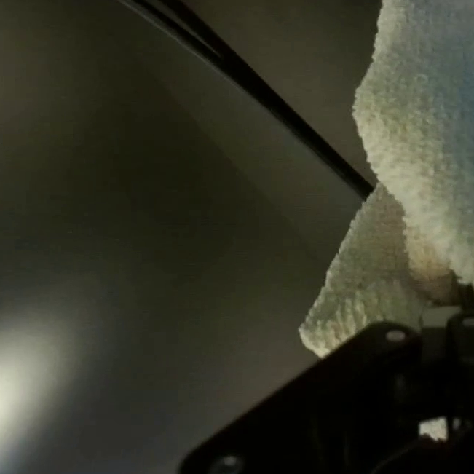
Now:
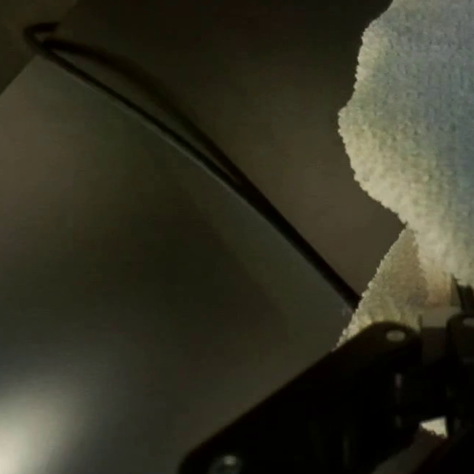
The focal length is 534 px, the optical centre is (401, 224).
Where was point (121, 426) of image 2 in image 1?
[115, 363]
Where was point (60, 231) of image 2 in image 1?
[5, 146]
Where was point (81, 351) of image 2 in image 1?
[56, 286]
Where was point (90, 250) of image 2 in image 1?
[47, 167]
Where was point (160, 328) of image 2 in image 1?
[146, 255]
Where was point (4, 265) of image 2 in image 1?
out of view
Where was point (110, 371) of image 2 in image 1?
[93, 307]
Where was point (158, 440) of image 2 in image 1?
[158, 376]
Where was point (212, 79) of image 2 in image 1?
out of view
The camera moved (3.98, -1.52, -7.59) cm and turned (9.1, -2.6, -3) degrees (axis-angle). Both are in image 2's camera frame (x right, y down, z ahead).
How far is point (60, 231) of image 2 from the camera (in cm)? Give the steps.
Same point in image 1: (5, 146)
Lens distortion: small
With the camera's turn undone = (5, 146) rotated by (-9.1, 2.6, 3) degrees = (48, 213)
Parallax in y = 213 - 231 = -18 px
Pixels from centre = 213 - 224 = -11 px
Depth = (focal length * move down - pixels from centre * move ahead) / parallax = (534 * (-1.52) - (-11) * (-7.59)) / (-18) = (-811.68 - 83.49) / (-18) = -895.17 / (-18) = 49.7 cm
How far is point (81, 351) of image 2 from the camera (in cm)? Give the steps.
Same point in image 1: (56, 286)
Lens distortion: small
With the camera's turn undone = (56, 286) rotated by (-9.1, 2.6, 3) degrees = (75, 353)
Parallax in x = 75 - 81 = -6 px, too small to triangulate
Depth: about 58.0 cm
